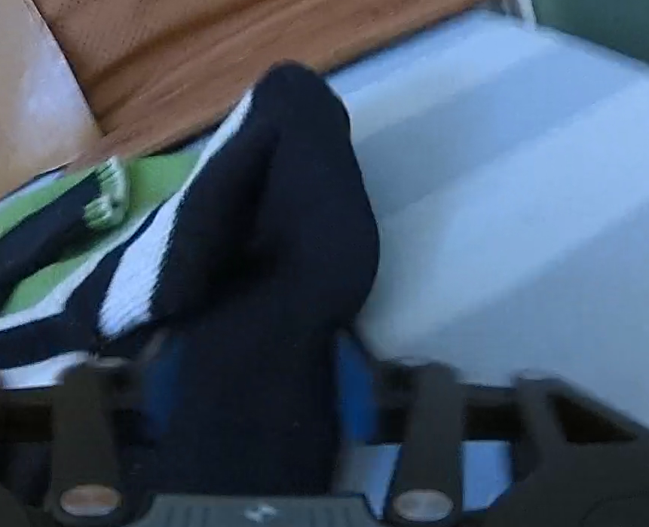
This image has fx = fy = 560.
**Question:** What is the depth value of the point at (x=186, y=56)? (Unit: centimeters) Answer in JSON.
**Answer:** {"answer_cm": 34.2}

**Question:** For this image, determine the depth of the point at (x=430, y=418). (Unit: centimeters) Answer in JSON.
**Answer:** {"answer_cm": 7.7}

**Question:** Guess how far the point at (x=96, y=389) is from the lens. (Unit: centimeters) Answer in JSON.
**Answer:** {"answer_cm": 8.0}

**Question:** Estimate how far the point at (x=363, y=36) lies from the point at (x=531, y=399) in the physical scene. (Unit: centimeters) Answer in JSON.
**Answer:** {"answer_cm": 27.1}

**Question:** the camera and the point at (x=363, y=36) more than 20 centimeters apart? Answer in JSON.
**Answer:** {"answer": true}

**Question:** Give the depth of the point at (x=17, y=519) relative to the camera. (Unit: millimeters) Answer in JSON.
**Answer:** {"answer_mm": 51}

